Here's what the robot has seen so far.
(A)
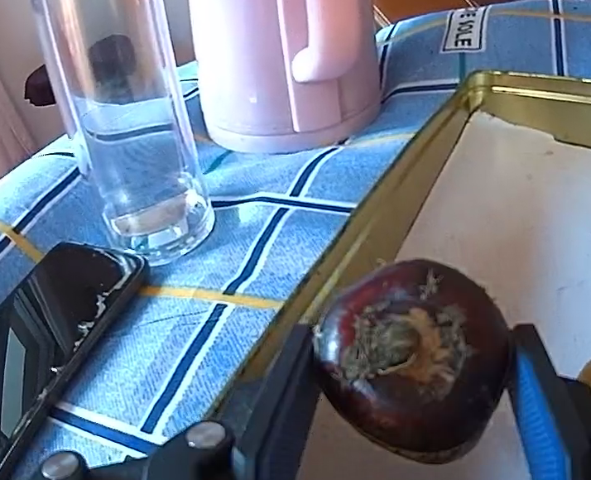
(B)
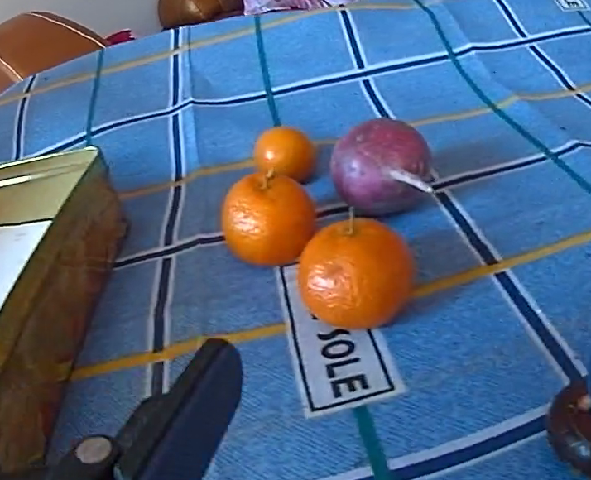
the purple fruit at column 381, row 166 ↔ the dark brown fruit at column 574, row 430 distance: 15.1 centimetres
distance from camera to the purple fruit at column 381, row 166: 23.8 centimetres
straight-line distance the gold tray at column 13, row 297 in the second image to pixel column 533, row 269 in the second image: 22.2 centimetres
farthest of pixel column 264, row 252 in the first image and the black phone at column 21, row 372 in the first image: Pixel column 264, row 252 in the first image
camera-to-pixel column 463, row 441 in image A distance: 9.8 centimetres
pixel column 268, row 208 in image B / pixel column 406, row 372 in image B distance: 9.7 centimetres
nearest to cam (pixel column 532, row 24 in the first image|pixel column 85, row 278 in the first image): Pixel column 85, row 278 in the first image
